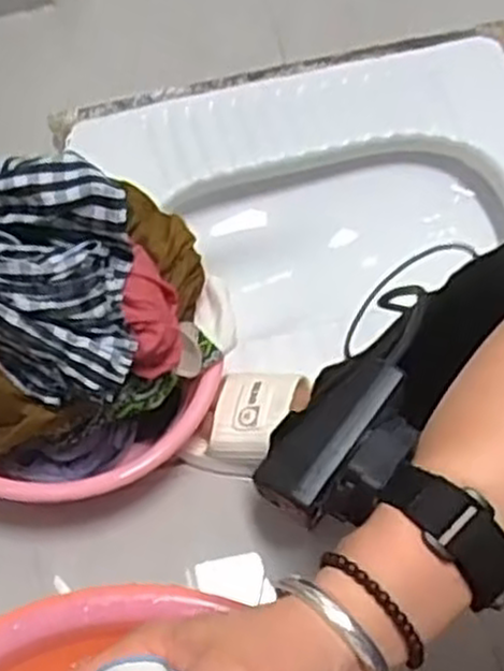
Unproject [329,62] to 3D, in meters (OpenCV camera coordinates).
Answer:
(0.084, -0.304, 1.030)

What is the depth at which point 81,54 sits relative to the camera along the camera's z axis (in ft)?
3.494

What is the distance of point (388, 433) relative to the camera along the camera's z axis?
0.325 metres

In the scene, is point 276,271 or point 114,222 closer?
point 114,222

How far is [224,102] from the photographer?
1.003 meters

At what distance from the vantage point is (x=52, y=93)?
42.57 inches

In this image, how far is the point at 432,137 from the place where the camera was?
3.336 feet

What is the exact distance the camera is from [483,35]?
1.075 m

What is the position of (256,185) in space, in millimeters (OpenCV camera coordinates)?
(2, -167, 1004)

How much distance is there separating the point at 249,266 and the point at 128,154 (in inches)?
7.60

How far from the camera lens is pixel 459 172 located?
3.344 feet

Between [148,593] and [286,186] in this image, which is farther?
[286,186]

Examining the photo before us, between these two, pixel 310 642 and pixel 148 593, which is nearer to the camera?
pixel 310 642

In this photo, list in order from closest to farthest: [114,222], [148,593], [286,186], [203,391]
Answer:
[148,593] → [114,222] → [203,391] → [286,186]

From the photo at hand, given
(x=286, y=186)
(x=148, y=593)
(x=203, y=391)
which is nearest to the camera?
(x=148, y=593)

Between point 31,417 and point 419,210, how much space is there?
21.91 inches

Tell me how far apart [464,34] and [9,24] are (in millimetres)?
533

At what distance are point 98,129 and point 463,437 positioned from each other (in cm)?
74.3

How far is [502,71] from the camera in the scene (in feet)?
3.439

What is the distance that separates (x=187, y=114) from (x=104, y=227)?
394 millimetres

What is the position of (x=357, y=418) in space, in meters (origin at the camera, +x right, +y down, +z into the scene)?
(0.041, 0.033, 0.329)

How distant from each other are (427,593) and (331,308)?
29.60 inches

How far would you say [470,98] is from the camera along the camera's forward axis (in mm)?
1014
